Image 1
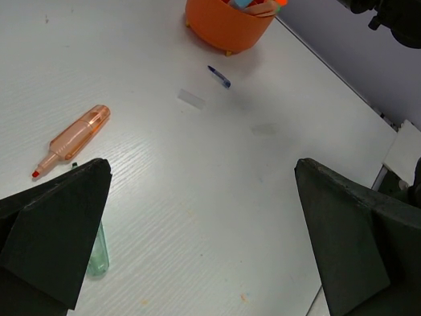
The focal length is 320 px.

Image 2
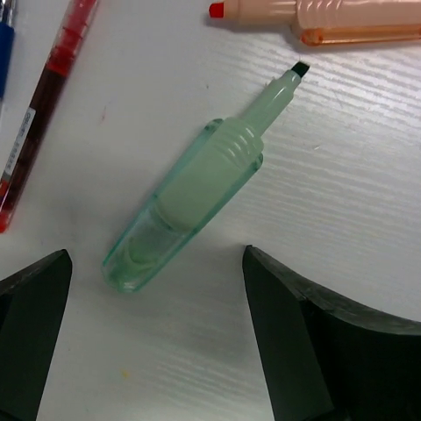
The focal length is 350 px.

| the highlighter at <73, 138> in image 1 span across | 30 mm |
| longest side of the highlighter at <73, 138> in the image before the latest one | 114 mm |
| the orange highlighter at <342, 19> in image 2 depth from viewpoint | 119 mm |
